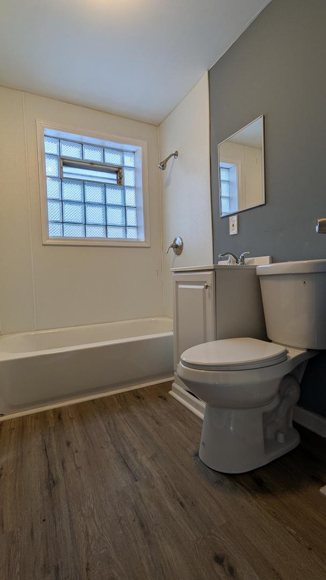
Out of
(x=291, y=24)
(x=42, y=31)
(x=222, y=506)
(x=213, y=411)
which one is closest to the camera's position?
(x=222, y=506)

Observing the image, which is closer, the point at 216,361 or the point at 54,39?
the point at 216,361

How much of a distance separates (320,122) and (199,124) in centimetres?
111

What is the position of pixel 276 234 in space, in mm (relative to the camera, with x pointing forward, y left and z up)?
(1487, -632, 306)

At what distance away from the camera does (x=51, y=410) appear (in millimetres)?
1643

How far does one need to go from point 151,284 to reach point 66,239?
913mm

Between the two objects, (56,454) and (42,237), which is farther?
(42,237)

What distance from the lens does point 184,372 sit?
3.43 ft

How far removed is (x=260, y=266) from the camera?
136 cm

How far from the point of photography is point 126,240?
2.58 metres

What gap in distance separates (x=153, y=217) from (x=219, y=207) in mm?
931

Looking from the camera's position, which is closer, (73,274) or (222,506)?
(222,506)

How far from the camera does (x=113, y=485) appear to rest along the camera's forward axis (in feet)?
3.37

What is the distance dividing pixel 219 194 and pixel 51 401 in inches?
70.9

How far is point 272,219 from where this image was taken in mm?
1508

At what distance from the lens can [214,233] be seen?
2.01 m

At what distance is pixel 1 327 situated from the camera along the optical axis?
2.11 meters

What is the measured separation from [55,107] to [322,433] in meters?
2.94

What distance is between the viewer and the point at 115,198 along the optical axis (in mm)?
2678

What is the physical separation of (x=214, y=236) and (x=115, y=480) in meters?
1.61

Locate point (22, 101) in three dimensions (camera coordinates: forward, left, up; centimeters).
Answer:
(212, 112, 149)

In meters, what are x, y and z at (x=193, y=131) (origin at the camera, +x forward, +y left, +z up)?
(2.18, -0.25, 1.29)

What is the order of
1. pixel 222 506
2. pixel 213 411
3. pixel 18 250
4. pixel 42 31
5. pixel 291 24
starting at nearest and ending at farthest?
1. pixel 222 506
2. pixel 213 411
3. pixel 291 24
4. pixel 42 31
5. pixel 18 250
